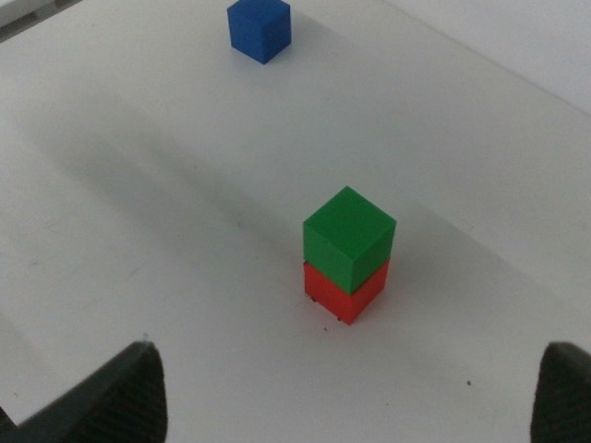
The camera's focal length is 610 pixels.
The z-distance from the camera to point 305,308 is 51.9 centimeters.
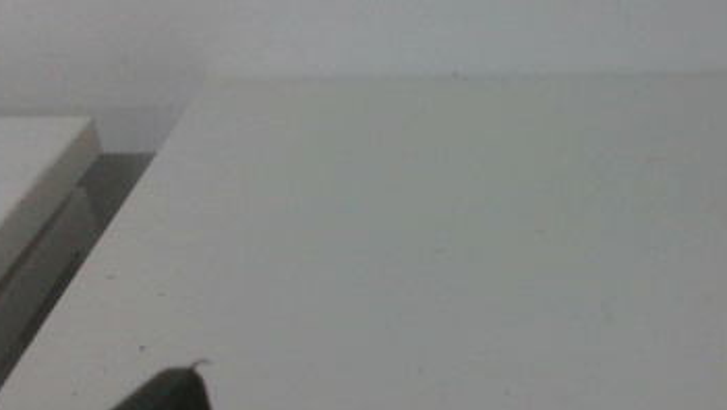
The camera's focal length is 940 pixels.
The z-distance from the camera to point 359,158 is 54.0 centimeters.
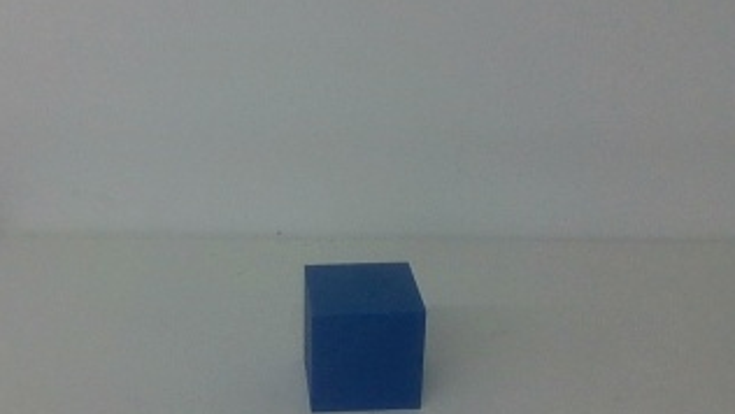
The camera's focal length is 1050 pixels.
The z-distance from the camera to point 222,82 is 59.6 centimeters.
